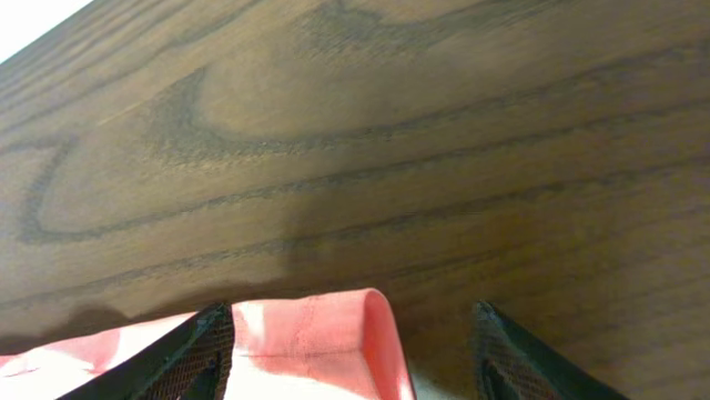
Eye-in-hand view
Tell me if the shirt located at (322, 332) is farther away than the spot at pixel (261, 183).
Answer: nope
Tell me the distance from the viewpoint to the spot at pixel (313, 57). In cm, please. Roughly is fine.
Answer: roughly 13 cm
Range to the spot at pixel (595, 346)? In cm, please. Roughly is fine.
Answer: roughly 9 cm
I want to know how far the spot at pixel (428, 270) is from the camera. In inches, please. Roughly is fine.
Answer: roughly 4 in
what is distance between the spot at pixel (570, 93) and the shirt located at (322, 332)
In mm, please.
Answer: roughly 95 mm
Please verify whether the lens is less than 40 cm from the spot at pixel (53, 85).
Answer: yep
